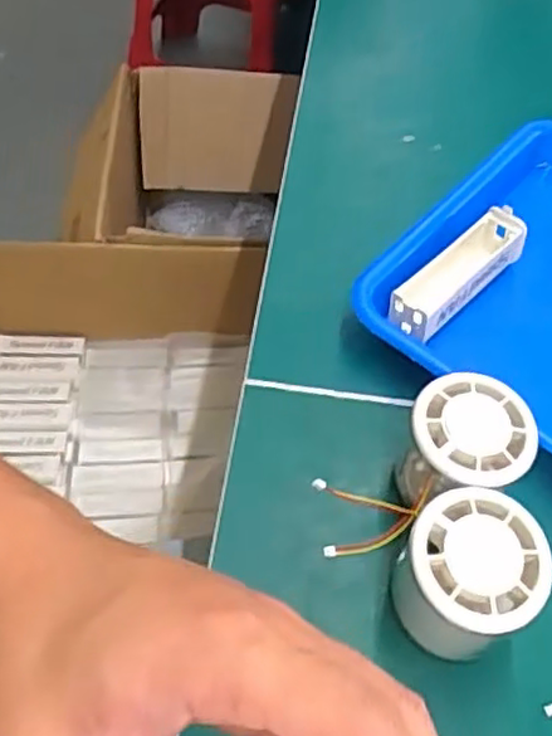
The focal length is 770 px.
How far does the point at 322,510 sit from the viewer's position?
1.299 feet

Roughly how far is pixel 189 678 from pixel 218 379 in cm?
77.9

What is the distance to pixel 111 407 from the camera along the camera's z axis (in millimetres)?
949

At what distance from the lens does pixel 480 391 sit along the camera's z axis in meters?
0.361

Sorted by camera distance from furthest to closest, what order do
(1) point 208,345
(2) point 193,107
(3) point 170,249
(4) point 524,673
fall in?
1. (2) point 193,107
2. (1) point 208,345
3. (3) point 170,249
4. (4) point 524,673

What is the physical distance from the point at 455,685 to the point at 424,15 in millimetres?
542

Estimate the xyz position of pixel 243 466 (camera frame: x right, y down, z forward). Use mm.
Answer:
(-16, 48, 407)

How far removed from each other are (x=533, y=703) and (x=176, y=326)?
69.7 centimetres

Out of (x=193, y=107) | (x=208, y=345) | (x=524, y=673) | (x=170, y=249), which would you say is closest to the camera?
(x=524, y=673)

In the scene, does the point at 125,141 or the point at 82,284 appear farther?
the point at 125,141

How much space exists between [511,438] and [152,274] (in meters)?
0.627

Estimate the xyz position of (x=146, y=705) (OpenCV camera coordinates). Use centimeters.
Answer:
(-3.2, 8.5, 21.4)

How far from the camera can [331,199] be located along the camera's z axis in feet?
1.711

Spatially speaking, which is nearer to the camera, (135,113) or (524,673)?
(524,673)

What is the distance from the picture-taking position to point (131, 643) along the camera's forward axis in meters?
0.219

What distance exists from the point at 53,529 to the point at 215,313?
707 millimetres

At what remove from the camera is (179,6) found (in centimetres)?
155.9

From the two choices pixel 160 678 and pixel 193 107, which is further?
pixel 193 107

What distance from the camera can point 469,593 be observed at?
314 mm

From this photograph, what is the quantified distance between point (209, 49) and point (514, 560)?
1619mm

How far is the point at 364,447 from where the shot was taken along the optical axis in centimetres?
41.3

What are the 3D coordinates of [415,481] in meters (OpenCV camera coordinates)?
(0.067, 0.052, 0.371)

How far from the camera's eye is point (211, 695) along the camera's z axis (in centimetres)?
21.1
